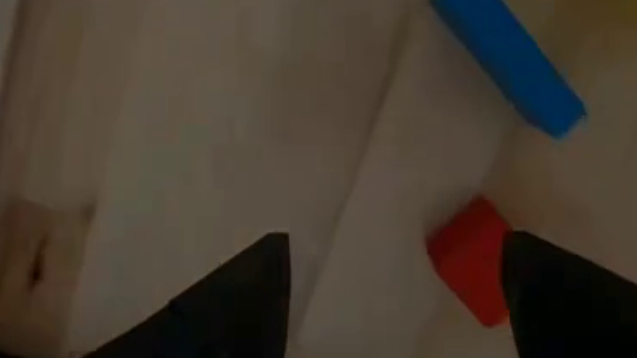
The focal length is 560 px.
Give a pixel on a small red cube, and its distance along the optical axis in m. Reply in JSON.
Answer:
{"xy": [469, 260], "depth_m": 0.194}

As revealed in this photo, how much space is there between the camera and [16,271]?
234 mm

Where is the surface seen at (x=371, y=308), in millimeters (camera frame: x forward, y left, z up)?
(231, -22, -53)

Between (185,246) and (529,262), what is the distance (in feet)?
0.538

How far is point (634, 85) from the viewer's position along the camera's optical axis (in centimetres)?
20.0

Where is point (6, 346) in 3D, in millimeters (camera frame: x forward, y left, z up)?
(244, 132, -71)

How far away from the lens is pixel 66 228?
0.746 ft

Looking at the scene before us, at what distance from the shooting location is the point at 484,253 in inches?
7.63

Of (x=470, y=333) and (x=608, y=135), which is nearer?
(x=608, y=135)

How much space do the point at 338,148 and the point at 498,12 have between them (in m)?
0.077

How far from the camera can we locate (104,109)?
0.214 metres

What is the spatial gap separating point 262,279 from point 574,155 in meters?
0.166

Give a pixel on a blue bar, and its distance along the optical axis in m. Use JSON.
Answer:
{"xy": [508, 54], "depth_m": 0.171}

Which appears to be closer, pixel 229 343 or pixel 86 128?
pixel 229 343

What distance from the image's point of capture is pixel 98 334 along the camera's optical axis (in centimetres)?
24.0

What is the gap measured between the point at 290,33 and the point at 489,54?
0.236ft

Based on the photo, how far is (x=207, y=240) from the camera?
8.89 inches

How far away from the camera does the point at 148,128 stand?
21.4 cm

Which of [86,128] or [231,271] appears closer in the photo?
[231,271]
